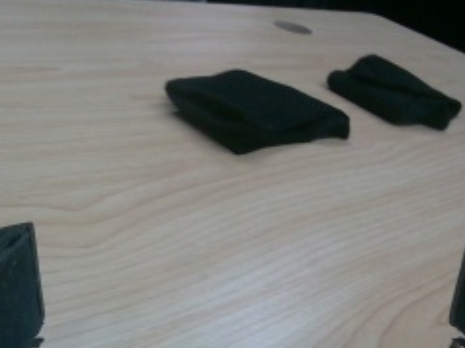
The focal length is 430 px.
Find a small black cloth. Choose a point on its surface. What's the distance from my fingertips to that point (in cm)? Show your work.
Where the fingertips would meet: pixel (243, 255), depth ≈ 11.4 cm
Small black cloth: pixel (376, 85), depth ≈ 35.9 cm
Ahead = object depth - fingertip depth = 35.9 - 11.4 = 24.5 cm
Right of the fingertips ≈ 13.4 cm
Down from the fingertips ≈ -12.8 cm
Straight-line distance = √(ahead² + right² + down²) = √(24.5² + 13.4² + (-12.8)²) = 30.7 cm
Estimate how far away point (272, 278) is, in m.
0.18
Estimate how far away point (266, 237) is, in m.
0.21
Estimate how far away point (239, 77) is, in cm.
30.5
